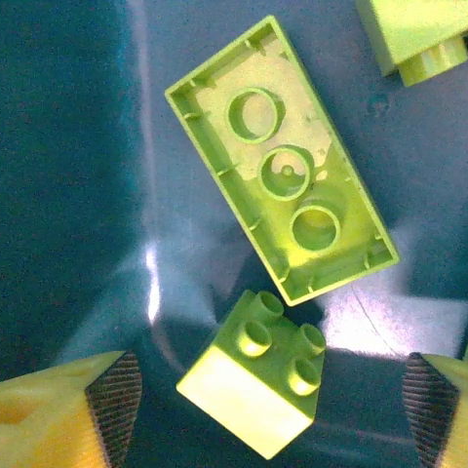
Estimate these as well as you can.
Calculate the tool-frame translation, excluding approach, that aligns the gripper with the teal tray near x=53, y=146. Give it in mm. Left 52 mm and up 50 mm.
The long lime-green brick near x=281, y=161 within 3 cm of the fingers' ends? No.
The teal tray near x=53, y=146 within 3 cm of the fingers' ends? No.
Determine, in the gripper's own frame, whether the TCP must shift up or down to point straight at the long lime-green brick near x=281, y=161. Up.
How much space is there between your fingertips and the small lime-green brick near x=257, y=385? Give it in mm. ~4 mm.
